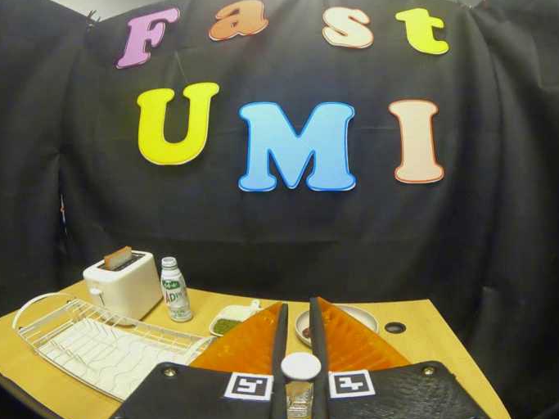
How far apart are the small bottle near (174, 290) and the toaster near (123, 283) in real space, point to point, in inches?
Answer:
5.1 inches
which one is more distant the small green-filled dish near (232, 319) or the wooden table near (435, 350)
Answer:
the small green-filled dish
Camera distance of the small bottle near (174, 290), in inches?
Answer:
23.1 inches
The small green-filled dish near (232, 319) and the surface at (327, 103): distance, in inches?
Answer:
29.8 inches
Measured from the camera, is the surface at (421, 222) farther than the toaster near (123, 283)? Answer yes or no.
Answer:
yes
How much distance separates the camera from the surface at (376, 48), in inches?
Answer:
28.3 inches
